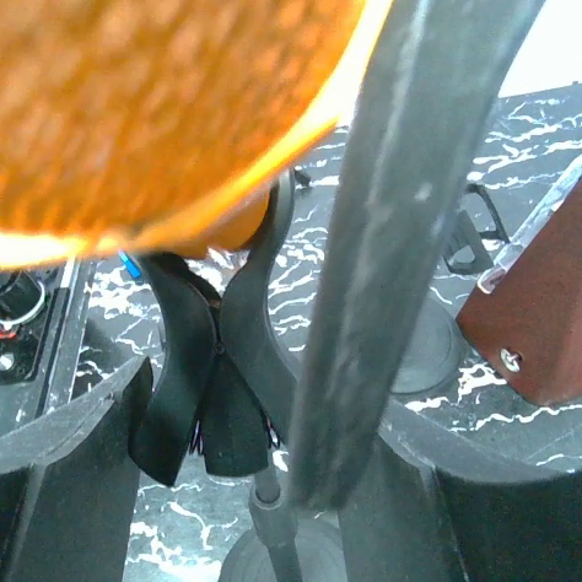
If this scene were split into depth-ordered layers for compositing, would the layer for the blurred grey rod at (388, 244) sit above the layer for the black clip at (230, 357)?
yes

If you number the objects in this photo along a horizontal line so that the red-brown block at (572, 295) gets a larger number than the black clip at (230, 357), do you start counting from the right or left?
left

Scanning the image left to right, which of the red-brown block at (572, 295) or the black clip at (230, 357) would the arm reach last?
the red-brown block

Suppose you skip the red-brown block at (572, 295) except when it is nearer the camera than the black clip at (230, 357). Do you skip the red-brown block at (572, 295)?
yes

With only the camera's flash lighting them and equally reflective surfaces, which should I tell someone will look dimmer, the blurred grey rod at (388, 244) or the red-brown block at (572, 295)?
the red-brown block

